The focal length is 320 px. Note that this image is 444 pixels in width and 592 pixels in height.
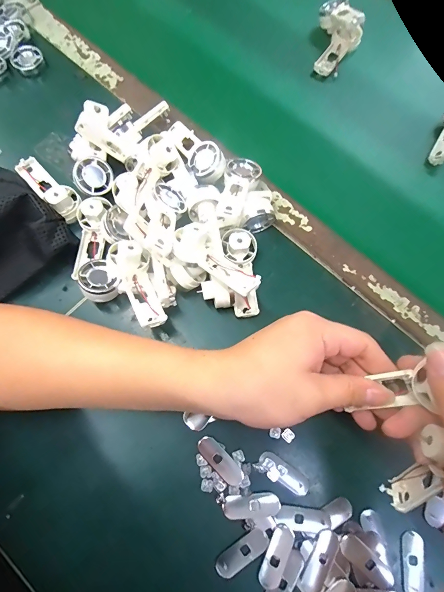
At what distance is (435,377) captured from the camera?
0.616 feet

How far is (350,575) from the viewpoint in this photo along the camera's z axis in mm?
270

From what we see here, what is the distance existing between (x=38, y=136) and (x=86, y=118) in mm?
105

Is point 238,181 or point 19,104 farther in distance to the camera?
point 19,104

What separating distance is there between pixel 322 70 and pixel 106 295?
420mm

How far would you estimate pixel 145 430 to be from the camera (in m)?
0.305

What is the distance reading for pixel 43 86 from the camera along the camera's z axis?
415 millimetres

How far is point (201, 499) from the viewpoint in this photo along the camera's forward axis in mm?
284

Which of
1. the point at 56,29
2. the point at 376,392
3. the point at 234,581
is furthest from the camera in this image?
the point at 56,29

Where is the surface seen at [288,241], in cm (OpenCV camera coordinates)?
(7.5, -6.1, 36.6)

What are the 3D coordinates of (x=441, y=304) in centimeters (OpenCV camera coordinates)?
(36.0, 1.5, 52.6)

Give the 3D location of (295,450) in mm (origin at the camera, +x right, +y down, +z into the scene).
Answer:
(69, 147, 301)

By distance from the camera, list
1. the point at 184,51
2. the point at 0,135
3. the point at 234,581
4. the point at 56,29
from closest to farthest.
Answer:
the point at 234,581, the point at 0,135, the point at 56,29, the point at 184,51

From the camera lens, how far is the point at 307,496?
28.7cm

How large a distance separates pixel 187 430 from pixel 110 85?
437 mm

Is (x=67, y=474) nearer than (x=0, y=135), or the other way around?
(x=67, y=474)

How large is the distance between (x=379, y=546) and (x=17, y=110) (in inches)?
24.02

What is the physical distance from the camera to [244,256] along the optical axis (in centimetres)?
34.2

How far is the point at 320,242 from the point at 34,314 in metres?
0.295

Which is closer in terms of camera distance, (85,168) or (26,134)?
(85,168)

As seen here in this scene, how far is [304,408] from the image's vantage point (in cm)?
22.1

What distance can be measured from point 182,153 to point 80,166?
0.110m

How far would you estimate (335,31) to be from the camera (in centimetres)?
46.5
